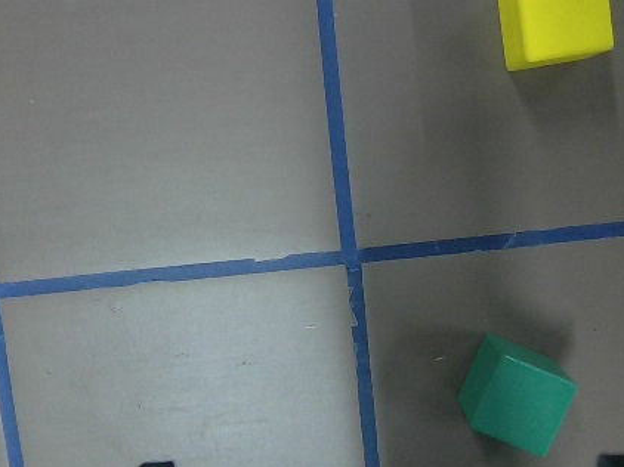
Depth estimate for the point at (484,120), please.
Approximately 16.9in.

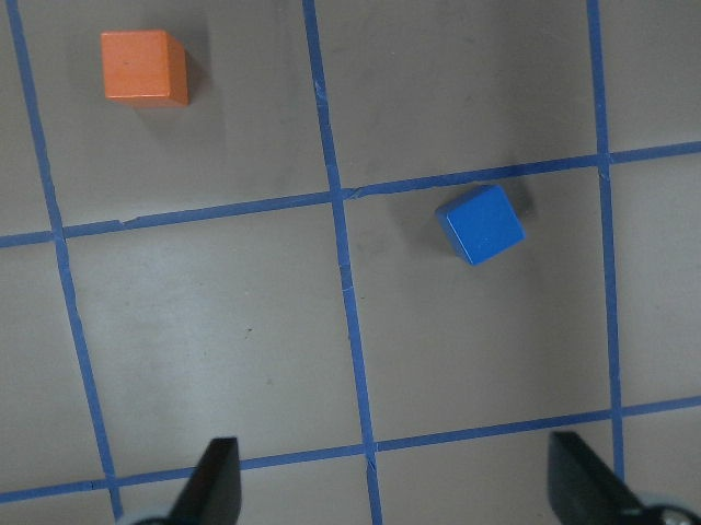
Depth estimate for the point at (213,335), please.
Approximately 18.2in.

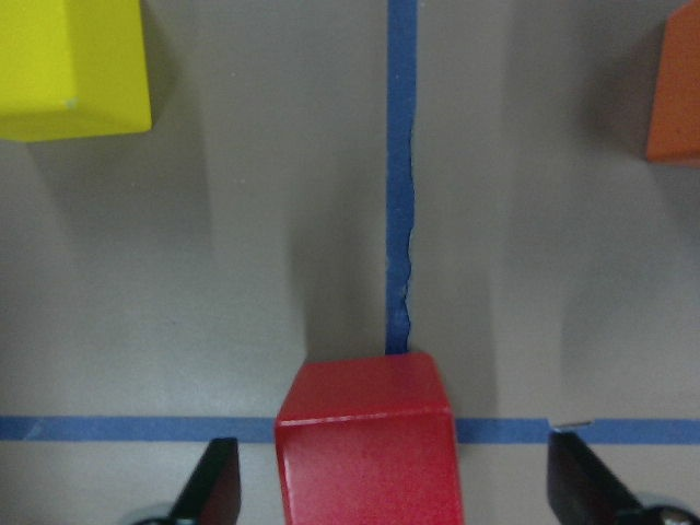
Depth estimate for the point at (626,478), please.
Approximately 7.3in.

